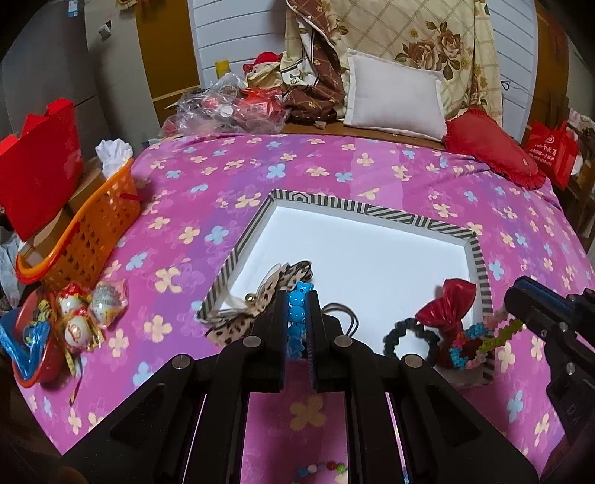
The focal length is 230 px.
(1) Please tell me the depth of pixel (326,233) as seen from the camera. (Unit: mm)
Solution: 331
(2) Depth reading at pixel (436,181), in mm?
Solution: 401
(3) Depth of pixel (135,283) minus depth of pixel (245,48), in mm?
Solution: -450
